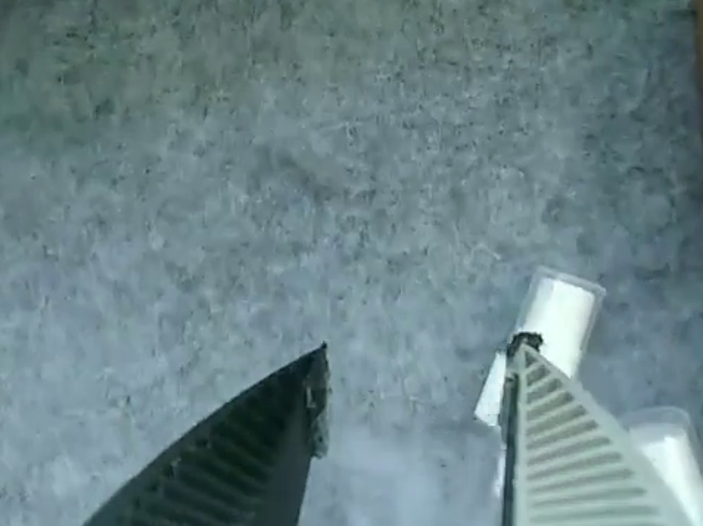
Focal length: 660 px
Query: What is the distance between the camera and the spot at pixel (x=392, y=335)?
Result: 18.7cm
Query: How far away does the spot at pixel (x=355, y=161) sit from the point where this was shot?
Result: 19.0cm
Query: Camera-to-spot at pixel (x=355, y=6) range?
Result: 19.2cm
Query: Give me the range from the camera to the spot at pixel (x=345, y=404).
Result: 18.9cm
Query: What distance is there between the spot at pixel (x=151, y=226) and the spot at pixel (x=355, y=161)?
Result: 6.6cm
